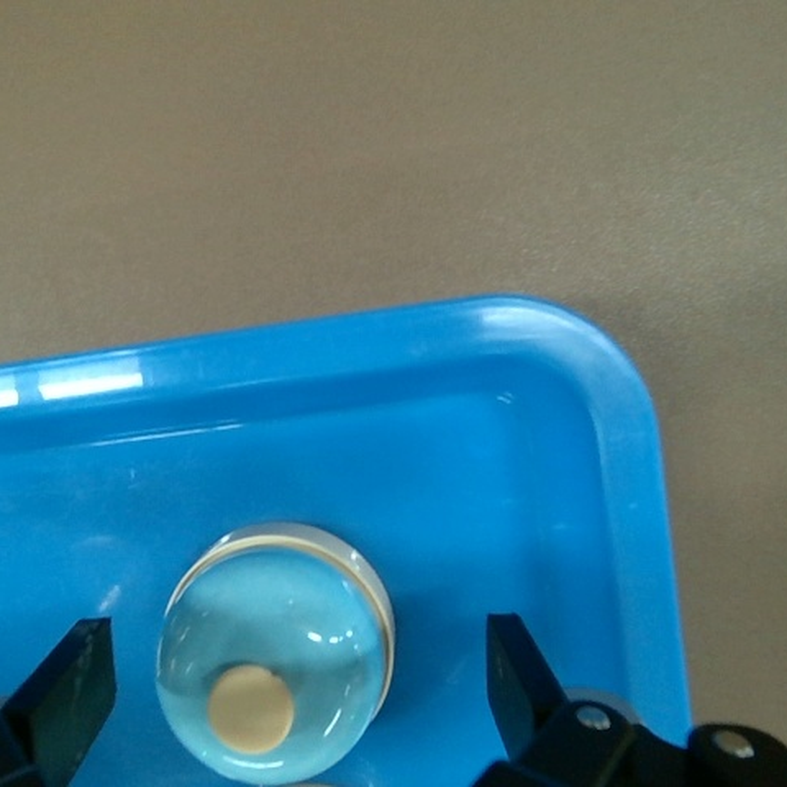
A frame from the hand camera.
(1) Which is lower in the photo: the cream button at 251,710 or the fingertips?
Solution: the cream button at 251,710
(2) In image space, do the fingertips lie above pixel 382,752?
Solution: yes
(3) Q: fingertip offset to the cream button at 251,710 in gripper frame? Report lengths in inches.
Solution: 0.4 to the left, 0.3 down and 1.0 back
